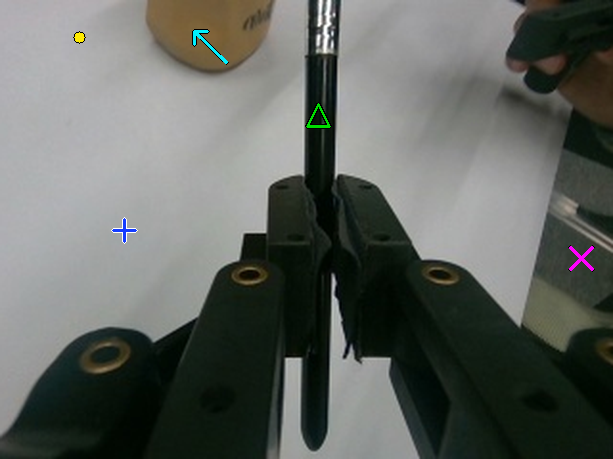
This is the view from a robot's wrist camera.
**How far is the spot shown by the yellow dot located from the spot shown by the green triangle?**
9.5 inches

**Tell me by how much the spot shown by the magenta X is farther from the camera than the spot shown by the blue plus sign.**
37.8 inches

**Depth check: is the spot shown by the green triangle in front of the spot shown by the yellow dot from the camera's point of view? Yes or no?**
Yes

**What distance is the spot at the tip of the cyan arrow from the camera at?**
9.5 inches

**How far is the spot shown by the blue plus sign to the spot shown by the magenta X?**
50.2 inches

